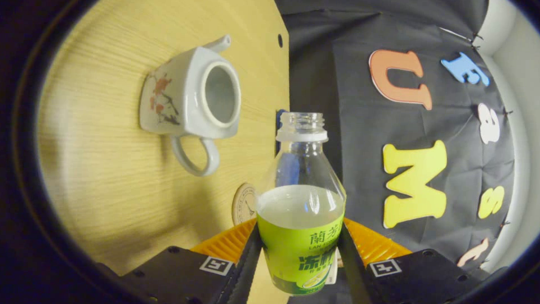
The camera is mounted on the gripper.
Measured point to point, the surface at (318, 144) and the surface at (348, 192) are 54.0 centimetres apart.
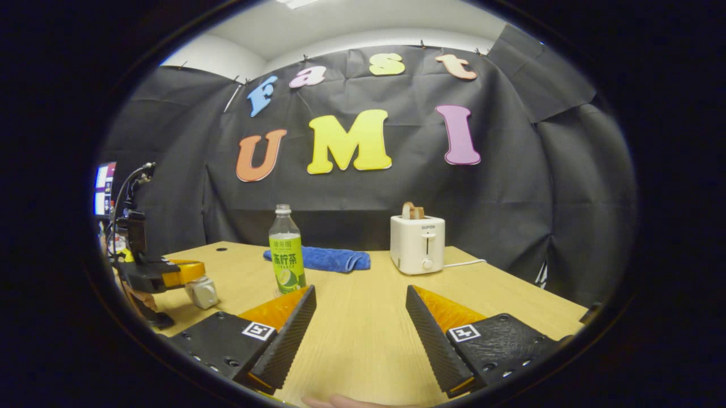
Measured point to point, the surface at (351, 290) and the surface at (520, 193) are 72.0 centimetres apart.
